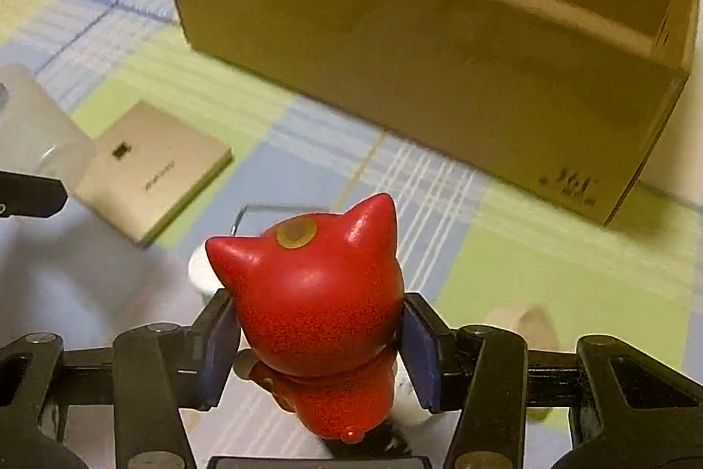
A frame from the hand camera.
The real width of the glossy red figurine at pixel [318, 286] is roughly 35 mm.
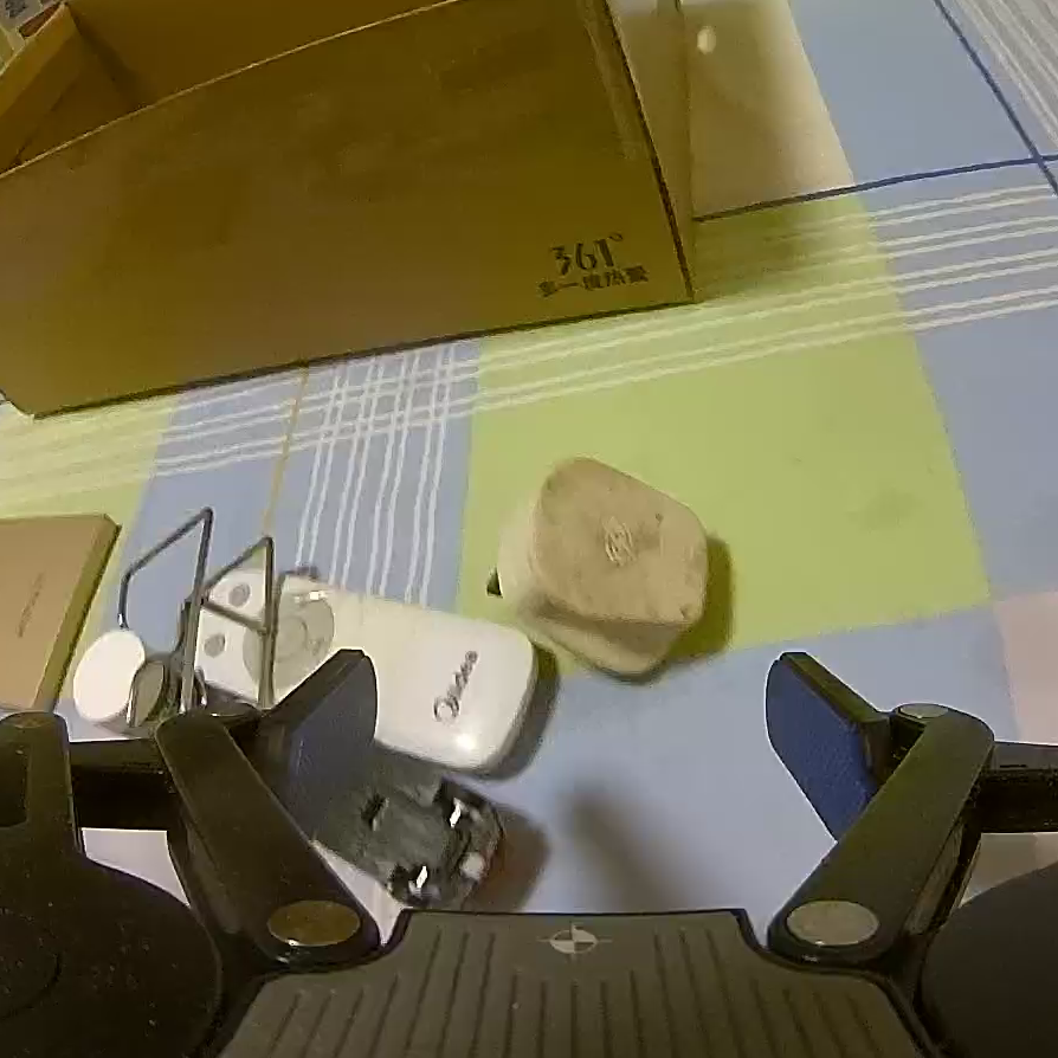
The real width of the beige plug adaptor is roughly 52 mm.
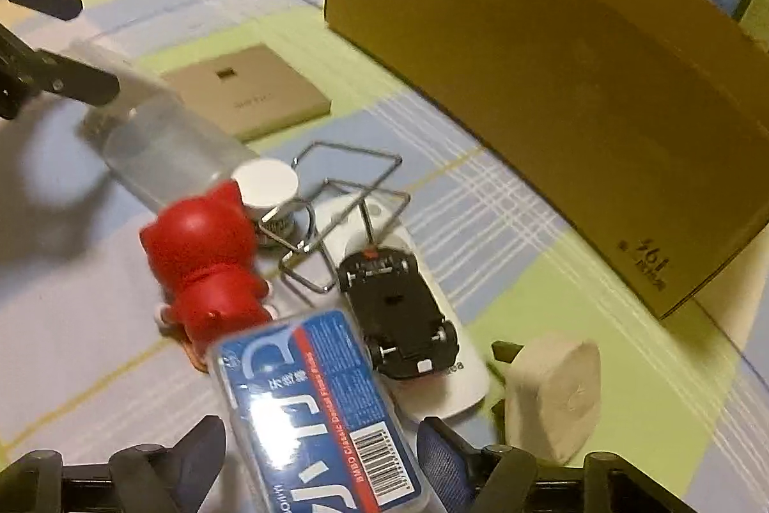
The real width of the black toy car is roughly 31 mm.
